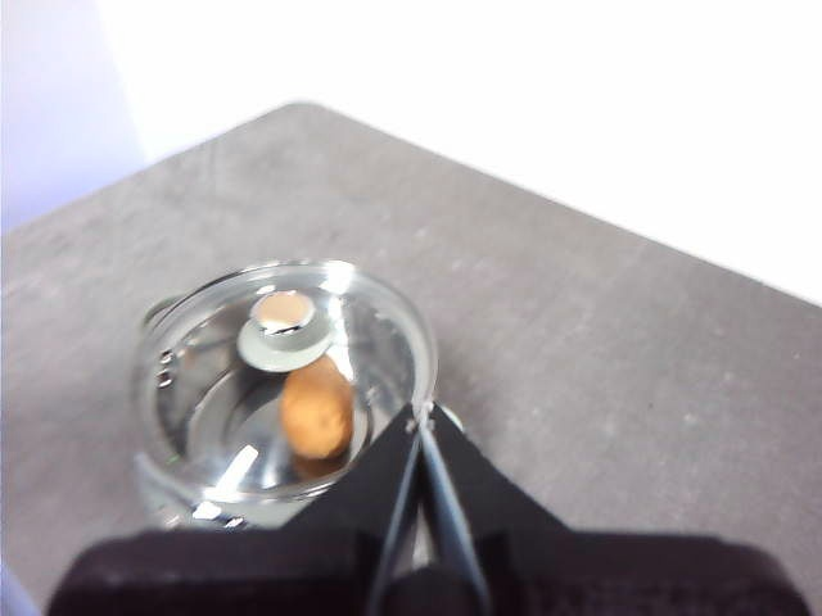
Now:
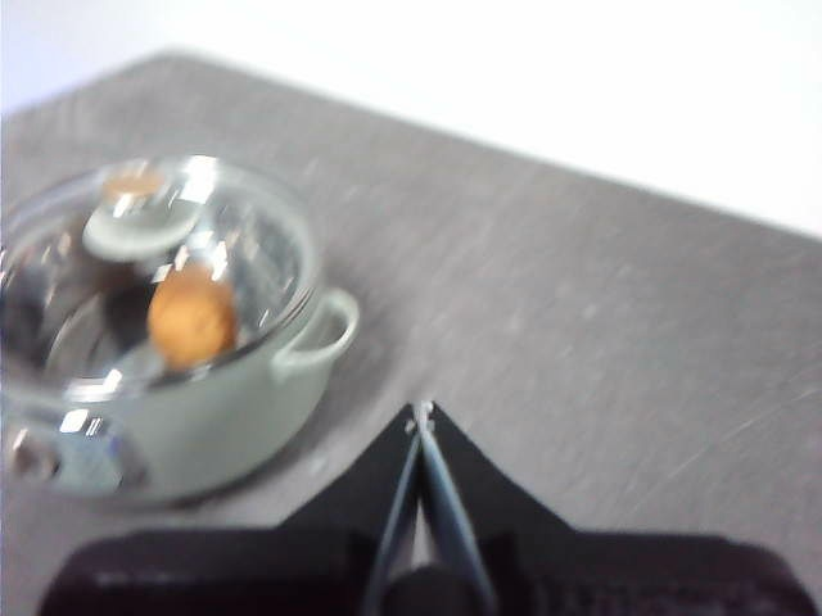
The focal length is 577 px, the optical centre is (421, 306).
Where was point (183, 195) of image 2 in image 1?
[322, 314]
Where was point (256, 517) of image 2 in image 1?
hidden
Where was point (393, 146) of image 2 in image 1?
[500, 216]
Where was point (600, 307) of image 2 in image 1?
[700, 416]
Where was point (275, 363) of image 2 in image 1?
hidden
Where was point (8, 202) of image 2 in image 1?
[156, 253]
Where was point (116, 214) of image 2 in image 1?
[268, 334]
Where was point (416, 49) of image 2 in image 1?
[532, 123]
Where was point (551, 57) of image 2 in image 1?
[670, 145]
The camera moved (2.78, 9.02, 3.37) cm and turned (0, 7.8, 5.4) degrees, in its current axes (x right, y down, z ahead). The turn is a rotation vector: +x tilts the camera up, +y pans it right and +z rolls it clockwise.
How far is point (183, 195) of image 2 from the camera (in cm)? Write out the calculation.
Same point in image 1: (322, 314)
Lens distortion: small
With the camera's turn undone = (322, 314) rotated by (0, -7.8, -5.4) degrees = (240, 328)
Disparity in y = 328 - 195 = 133 px
Pixels from centre = 328 - 306 = 22 px
Depth = (focal length · move down - pixels from centre · move ahead) / disparity = (577 · 9.02 - 22 · 3.37) / 133 = (5204.54 - 74.14) / 133 = 5130.4 / 133 = 38.6 cm
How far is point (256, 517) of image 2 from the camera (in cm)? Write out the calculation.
Same point in image 1: hidden, so can't triangulate
Depth by eye ≈ 41.9 cm
